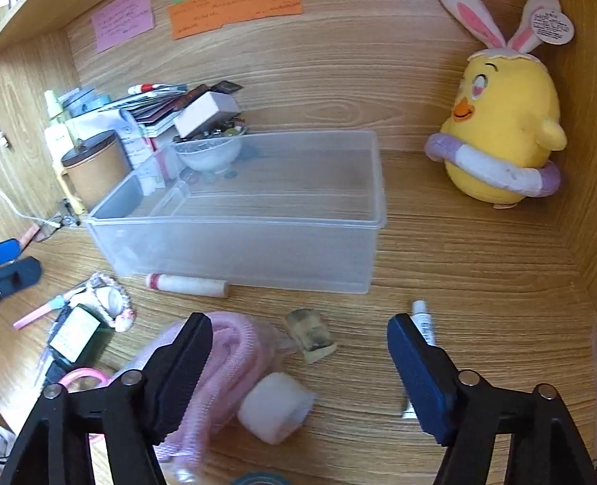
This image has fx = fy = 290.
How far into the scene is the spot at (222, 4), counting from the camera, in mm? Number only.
303
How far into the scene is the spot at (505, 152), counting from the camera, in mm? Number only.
211
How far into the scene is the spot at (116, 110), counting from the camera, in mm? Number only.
295
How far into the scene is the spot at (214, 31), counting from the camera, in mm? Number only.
334
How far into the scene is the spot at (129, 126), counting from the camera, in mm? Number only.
329
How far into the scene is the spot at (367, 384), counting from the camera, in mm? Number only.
166
